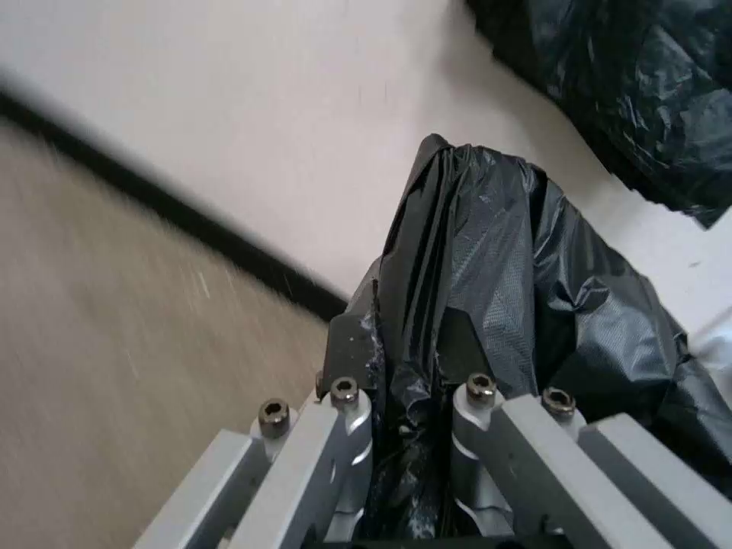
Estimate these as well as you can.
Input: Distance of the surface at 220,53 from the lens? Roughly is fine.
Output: 44 centimetres
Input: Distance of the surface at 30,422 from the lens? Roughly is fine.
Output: 34 centimetres
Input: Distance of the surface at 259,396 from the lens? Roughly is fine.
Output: 48 centimetres
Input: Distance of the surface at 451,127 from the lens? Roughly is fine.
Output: 47 centimetres
